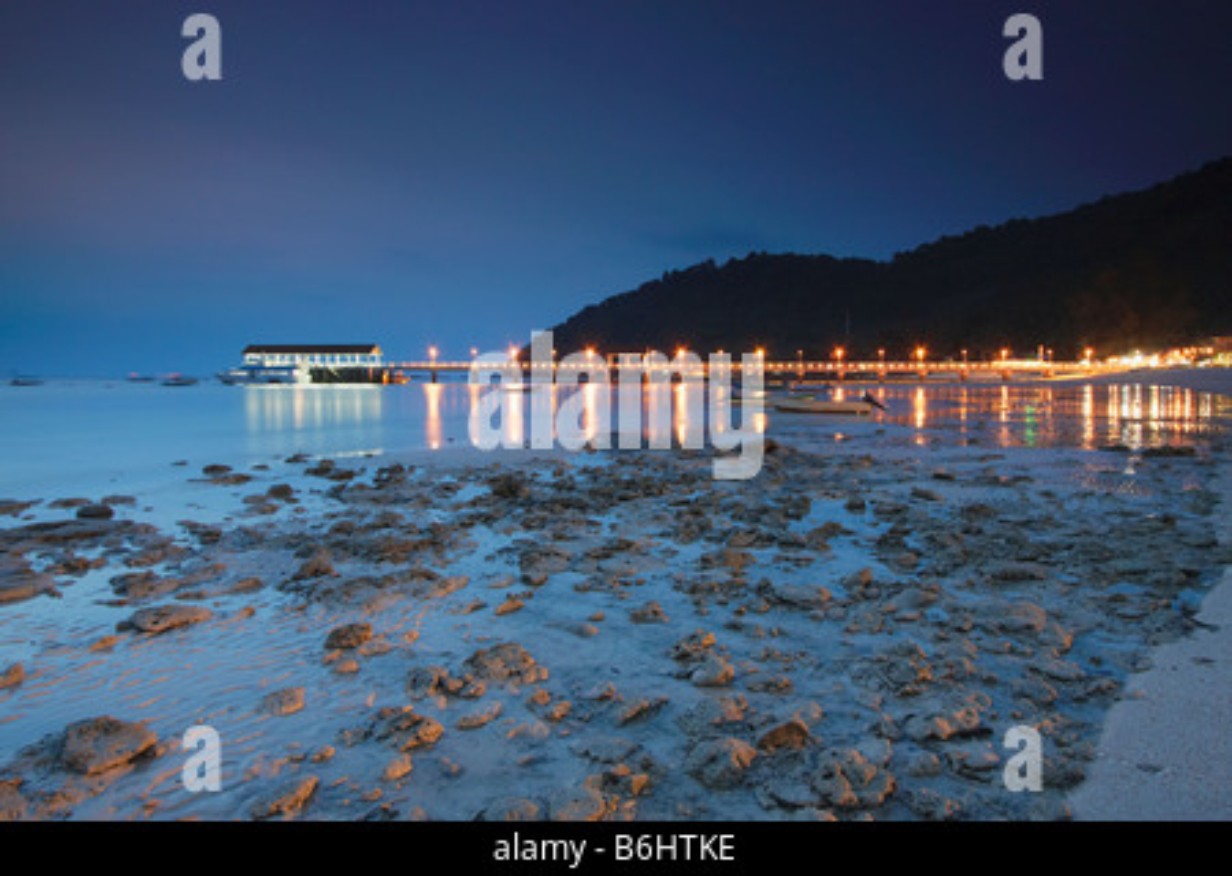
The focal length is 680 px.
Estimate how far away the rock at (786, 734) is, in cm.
407.0
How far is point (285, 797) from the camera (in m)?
3.621
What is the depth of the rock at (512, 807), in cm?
352.5
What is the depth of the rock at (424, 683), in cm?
503.1
